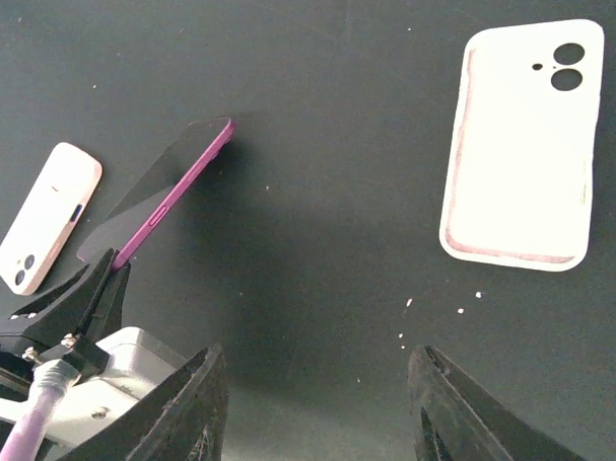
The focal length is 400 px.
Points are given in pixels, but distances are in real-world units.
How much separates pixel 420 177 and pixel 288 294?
0.120 metres

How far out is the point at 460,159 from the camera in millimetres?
250

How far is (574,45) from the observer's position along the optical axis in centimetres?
23.9

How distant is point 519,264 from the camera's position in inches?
8.69

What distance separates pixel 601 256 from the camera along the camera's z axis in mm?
212

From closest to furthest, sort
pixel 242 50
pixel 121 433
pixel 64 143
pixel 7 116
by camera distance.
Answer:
pixel 121 433 < pixel 242 50 < pixel 64 143 < pixel 7 116

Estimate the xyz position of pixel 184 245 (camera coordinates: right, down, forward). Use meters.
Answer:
(-0.102, 0.013, 0.328)

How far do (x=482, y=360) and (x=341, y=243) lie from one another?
111 mm

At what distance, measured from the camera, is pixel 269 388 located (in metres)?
0.271

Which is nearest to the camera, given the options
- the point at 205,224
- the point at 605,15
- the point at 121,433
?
the point at 121,433

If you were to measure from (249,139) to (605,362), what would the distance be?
0.903 feet

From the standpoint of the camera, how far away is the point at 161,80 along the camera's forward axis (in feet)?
1.262

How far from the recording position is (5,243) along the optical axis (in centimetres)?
40.9

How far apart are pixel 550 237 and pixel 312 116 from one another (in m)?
0.183

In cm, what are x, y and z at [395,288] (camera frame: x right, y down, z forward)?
(5.5, 3.7, 25.2)

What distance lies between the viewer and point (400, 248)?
0.841 feet

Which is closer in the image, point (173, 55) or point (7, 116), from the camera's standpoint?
point (173, 55)

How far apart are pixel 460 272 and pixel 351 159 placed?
0.351 ft

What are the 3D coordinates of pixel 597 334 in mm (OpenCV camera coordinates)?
(151, 54, 205)

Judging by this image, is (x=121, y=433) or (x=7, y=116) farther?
(x=7, y=116)

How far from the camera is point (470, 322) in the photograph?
230mm

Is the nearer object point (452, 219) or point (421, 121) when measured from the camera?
point (452, 219)

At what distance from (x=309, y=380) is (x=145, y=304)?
6.21 inches
